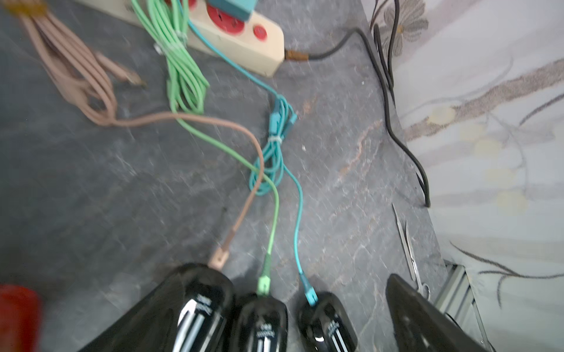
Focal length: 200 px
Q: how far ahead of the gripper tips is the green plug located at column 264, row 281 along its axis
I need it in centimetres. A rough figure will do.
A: 5
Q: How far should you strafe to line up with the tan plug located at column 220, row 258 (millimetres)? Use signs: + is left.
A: 52
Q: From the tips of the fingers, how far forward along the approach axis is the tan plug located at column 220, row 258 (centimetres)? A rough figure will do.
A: 5
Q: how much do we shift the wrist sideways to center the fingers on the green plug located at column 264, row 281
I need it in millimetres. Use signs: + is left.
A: 19
